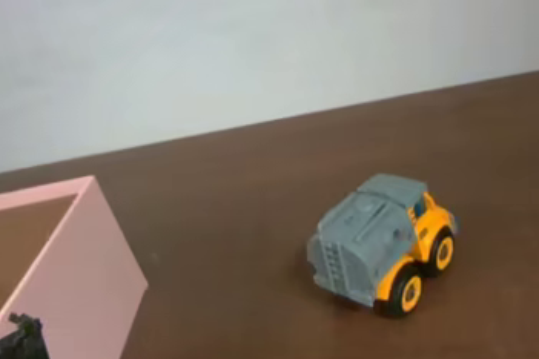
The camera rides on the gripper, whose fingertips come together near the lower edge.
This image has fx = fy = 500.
> How far sideways must you move the gripper to be aligned with the truck at (381, 243)?
A) 5 centimeters left
B) 5 centimeters right
B
